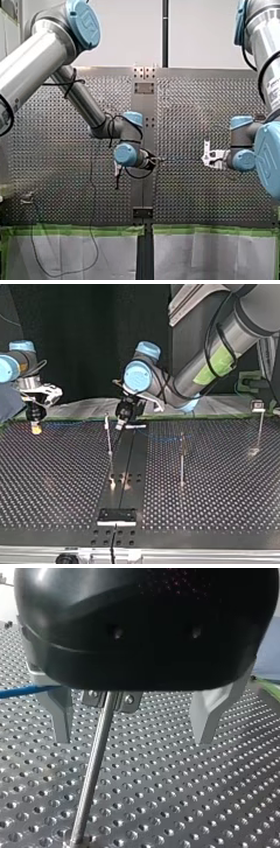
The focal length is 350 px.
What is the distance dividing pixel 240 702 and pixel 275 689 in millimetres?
192

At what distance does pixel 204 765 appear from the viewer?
38.5cm

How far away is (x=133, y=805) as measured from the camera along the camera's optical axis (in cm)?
29.0

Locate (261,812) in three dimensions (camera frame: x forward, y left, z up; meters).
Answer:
(0.332, -0.110, -0.095)

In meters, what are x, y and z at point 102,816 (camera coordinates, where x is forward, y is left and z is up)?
(0.267, 0.029, -0.082)

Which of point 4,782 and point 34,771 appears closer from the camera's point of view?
point 4,782

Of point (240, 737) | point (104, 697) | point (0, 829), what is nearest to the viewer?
point (104, 697)

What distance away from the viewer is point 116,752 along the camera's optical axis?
362 millimetres

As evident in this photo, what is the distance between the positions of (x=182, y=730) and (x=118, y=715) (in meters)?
0.084

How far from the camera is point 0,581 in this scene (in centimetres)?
57.5

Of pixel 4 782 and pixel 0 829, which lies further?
pixel 4 782

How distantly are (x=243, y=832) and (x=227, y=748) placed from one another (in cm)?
15.8

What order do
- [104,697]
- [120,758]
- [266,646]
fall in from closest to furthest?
[104,697] < [120,758] < [266,646]

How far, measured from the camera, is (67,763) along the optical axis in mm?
323

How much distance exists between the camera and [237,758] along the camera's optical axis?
422mm

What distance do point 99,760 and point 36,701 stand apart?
0.251 m

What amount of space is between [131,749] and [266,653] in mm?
745

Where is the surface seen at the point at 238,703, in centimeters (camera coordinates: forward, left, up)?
(62.8, -16.8, 0.7)

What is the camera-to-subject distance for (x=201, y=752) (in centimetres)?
41.4

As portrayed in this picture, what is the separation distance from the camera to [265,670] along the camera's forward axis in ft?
3.049

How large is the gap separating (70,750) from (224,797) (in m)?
0.152

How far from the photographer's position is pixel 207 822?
0.295 metres

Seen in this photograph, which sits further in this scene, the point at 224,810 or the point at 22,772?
the point at 224,810
